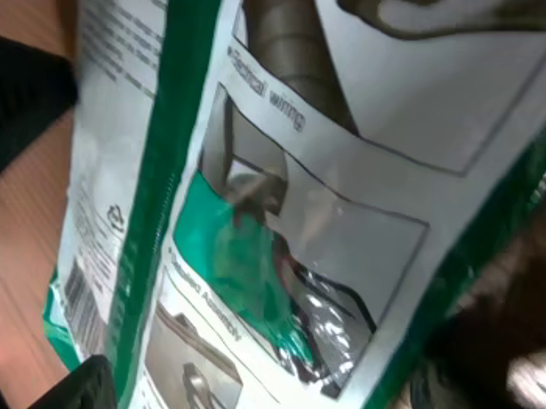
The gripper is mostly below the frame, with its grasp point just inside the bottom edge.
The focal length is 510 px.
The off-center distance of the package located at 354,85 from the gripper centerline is 1.5 centimeters right.
